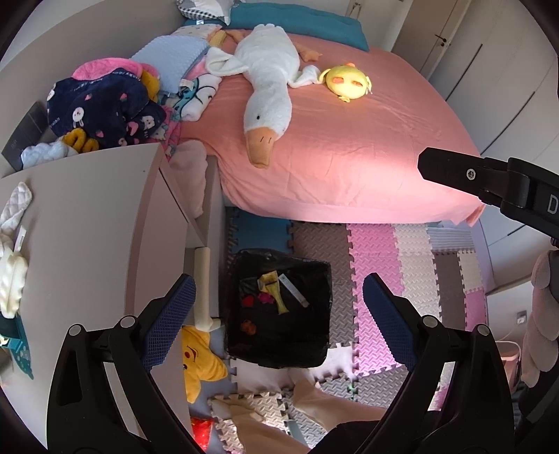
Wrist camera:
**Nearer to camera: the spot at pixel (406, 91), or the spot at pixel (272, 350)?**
The spot at pixel (272, 350) is nearer the lens.

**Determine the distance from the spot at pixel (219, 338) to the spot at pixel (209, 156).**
Approximately 0.690 meters.

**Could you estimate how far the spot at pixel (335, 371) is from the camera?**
Looks like 0.749 meters.

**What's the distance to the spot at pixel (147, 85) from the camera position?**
Estimated at 0.377 meters.

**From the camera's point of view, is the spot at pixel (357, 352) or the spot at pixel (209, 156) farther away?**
I'd go with the spot at pixel (357, 352).

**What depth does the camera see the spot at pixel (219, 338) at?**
It's about 0.764 meters away.

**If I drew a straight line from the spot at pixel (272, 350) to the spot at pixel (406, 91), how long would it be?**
Around 1.493 meters.

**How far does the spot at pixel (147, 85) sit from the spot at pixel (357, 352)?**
approx 1.212 meters

